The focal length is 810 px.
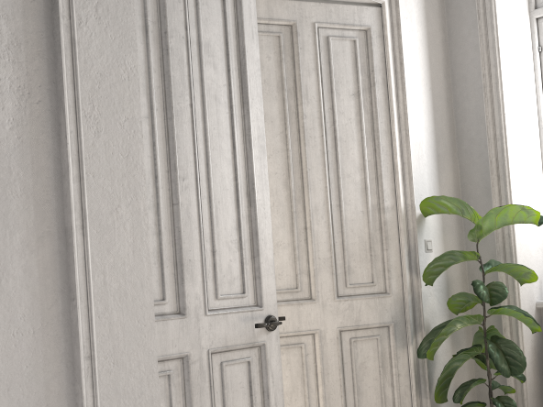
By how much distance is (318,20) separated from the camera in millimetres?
4806

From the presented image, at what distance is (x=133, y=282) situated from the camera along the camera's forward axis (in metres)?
3.41

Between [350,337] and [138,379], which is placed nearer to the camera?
[138,379]

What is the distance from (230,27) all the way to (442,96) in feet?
6.07

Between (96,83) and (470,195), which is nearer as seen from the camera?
(96,83)

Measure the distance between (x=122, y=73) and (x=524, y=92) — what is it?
2.99m

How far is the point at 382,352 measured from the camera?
4.74 m

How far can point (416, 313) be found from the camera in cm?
483

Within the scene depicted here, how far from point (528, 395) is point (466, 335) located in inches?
21.2

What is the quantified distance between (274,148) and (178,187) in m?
1.08

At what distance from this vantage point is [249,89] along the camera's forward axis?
408 cm

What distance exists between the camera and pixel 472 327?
17.4 ft

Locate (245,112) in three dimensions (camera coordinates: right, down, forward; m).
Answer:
(-0.13, -0.45, 4.07)

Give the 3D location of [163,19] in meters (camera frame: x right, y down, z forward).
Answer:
(-0.49, -0.83, 3.75)

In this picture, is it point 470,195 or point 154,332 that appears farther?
point 470,195

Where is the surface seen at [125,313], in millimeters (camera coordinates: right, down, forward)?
(-608, 456, 3364)

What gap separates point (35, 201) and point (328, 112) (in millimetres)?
2128

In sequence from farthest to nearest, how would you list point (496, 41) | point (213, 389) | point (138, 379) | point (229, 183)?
point (496, 41) → point (229, 183) → point (213, 389) → point (138, 379)

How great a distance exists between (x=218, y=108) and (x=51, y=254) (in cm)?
119

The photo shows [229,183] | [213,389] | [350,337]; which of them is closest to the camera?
[213,389]

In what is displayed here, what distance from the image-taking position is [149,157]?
361 centimetres

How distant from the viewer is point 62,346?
3.14 meters

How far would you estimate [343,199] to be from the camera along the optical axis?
4.76m
